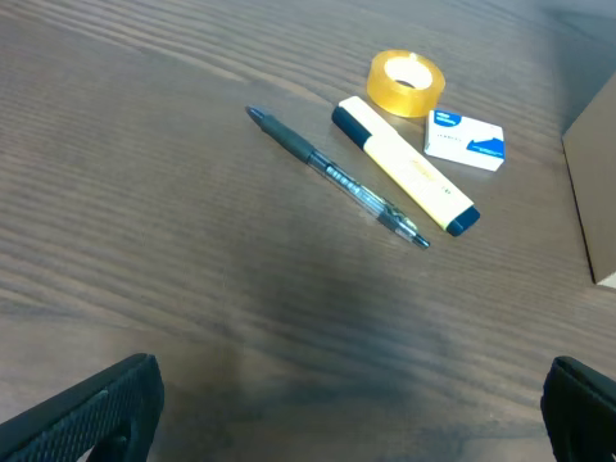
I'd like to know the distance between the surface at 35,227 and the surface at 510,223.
265 mm
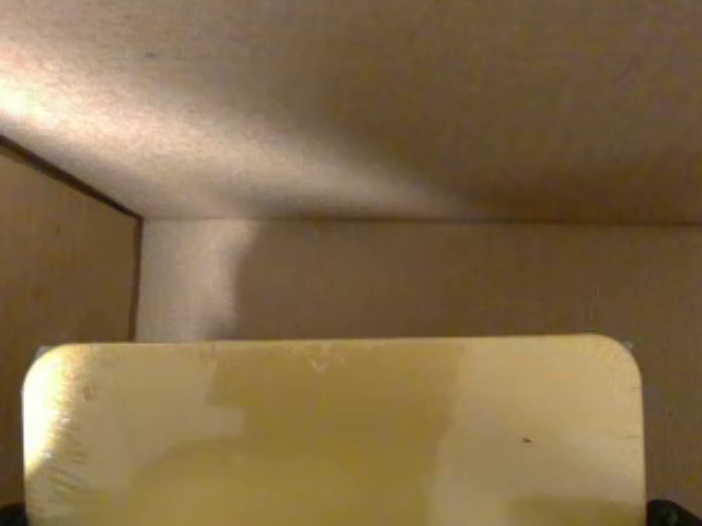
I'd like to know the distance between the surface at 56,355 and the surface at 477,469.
56 mm
